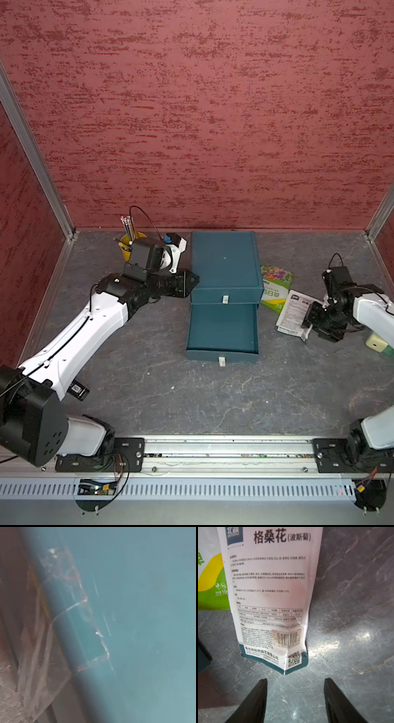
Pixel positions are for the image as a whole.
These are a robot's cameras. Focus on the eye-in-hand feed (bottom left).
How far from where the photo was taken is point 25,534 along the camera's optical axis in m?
0.109

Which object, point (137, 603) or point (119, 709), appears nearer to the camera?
point (119, 709)

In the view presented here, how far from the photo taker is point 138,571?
0.411ft

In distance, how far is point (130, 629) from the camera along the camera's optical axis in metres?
0.112

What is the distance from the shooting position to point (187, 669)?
114 millimetres

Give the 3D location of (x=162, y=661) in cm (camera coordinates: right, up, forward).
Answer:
(3.0, -1.6, 11.1)

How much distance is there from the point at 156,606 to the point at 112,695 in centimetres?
5.2

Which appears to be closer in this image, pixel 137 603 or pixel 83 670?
pixel 83 670

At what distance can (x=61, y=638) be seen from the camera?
0.314 ft

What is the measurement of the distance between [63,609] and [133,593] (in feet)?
0.124

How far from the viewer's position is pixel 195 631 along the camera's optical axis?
124mm

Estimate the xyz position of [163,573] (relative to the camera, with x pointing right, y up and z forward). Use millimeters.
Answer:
(36, 26, 131)

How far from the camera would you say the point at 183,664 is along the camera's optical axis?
11.4 cm

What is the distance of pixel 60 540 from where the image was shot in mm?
109

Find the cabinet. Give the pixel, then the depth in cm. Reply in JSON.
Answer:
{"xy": [175, 601], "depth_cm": 12.6}

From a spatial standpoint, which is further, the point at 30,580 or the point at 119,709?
the point at 30,580

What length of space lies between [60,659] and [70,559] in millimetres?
39

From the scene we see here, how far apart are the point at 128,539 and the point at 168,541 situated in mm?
26
